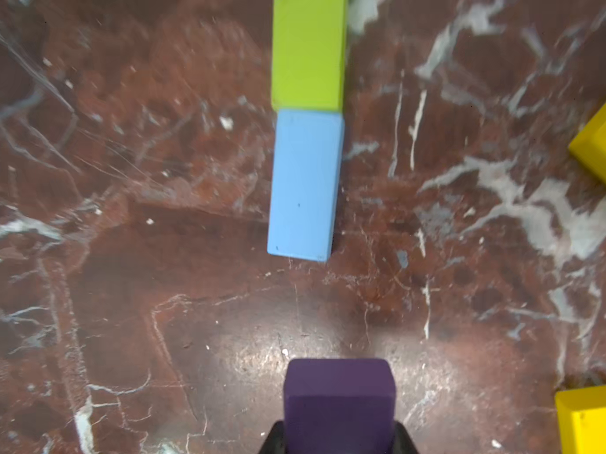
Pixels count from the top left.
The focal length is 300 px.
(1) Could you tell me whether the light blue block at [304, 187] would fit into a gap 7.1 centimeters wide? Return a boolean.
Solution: True
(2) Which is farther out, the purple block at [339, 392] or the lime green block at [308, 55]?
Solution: lime green block
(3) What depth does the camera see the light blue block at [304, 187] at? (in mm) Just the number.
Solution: 132
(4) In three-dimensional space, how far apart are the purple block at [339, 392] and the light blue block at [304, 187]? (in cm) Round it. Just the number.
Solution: 9
